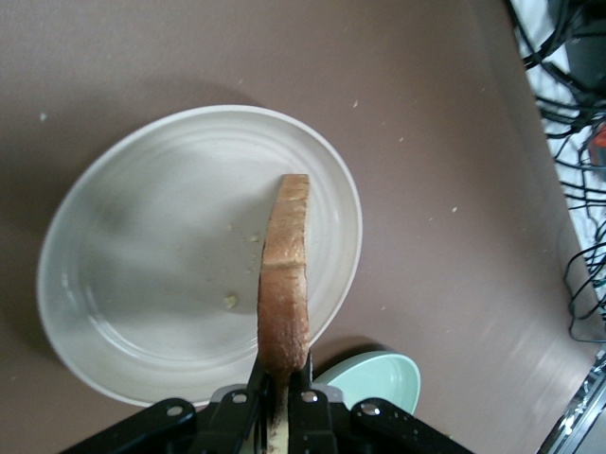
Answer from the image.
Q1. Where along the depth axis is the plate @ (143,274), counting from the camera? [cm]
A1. roughly 21.6 cm

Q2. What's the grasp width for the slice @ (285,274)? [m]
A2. roughly 0.018 m

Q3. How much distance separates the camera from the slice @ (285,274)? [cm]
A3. roughly 14.4 cm

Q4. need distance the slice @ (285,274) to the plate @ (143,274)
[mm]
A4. roughly 114 mm

